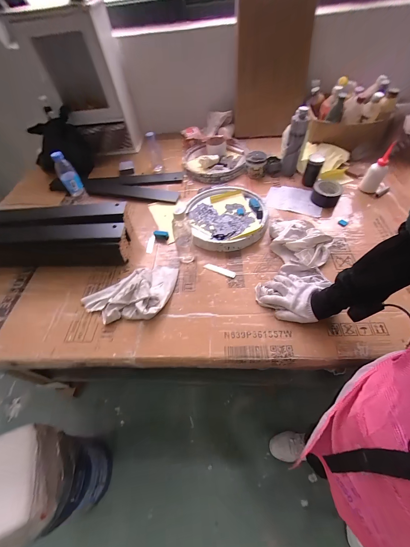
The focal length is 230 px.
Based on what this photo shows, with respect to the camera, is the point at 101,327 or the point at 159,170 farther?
the point at 159,170

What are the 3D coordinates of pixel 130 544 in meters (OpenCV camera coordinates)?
(-0.414, 1.498, 1.298)

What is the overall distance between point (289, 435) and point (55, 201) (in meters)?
1.405

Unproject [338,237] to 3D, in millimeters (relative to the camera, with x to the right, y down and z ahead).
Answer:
(406, -109, 714)

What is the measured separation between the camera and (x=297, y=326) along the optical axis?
22.42 inches

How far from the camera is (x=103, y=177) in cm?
103.5

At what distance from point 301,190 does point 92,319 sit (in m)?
0.815

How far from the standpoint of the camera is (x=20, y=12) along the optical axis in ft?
2.508

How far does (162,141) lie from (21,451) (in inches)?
47.57

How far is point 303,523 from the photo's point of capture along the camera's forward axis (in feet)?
2.835

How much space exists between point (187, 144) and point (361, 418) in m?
1.147

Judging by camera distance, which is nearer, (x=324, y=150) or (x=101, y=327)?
(x=101, y=327)

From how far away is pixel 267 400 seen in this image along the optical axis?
105.9 cm

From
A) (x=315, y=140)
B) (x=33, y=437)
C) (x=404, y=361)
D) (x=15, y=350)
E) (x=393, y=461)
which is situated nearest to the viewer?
(x=404, y=361)

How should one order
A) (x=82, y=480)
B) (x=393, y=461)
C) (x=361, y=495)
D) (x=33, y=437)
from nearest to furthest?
(x=393, y=461) < (x=361, y=495) < (x=33, y=437) < (x=82, y=480)

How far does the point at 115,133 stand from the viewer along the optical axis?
1.062m

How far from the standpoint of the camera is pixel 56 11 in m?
0.749

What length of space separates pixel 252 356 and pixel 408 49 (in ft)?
5.504

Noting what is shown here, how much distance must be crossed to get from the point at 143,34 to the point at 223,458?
65.98 inches

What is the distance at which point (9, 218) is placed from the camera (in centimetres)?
74.0

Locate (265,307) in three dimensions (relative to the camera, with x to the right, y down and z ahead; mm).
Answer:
(159, 88, 610)

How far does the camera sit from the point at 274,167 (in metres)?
0.914
